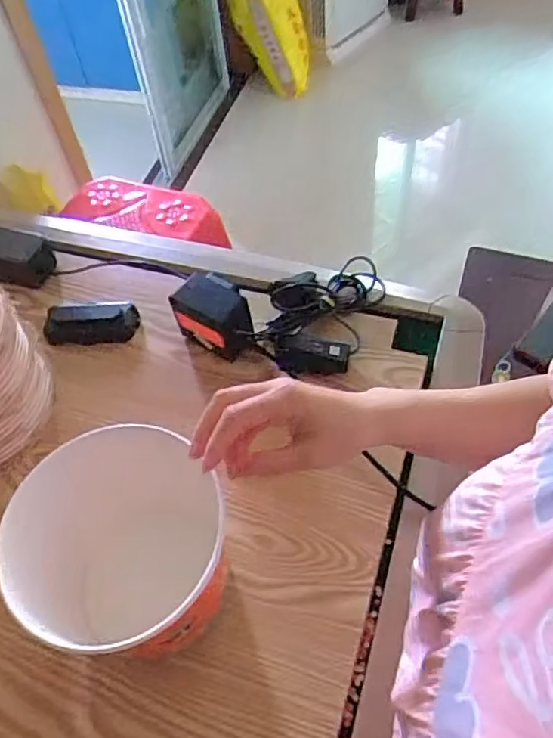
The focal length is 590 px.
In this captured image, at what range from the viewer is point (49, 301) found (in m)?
0.74

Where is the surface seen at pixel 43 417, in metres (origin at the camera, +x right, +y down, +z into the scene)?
(-0.248, 0.051, 0.631)

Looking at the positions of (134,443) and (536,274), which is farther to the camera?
(536,274)

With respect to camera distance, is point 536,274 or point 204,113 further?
point 204,113

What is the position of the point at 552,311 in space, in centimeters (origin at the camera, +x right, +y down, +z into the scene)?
(50.9, -10.5, 109.3)

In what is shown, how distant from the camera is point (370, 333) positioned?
668mm

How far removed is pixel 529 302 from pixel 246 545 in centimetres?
83.0

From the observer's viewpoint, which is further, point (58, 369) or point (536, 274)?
point (536, 274)

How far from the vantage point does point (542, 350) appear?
1.06 m

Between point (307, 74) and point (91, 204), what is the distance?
1.49 meters

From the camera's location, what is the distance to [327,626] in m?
0.50

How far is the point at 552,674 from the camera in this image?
263 millimetres

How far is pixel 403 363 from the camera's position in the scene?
64.9 cm

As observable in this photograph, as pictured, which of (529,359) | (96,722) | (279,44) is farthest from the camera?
(279,44)

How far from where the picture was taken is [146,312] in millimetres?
718

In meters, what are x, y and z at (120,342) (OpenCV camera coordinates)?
(-0.184, -0.032, 0.700)

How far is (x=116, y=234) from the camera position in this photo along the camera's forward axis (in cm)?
82.1

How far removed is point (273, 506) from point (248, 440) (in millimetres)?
176

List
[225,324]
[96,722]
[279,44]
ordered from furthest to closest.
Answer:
[279,44], [225,324], [96,722]

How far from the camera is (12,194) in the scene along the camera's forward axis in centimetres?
120.7

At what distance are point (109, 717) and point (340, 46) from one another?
2.42 m

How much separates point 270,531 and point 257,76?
2.29m

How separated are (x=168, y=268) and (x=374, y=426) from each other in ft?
1.43
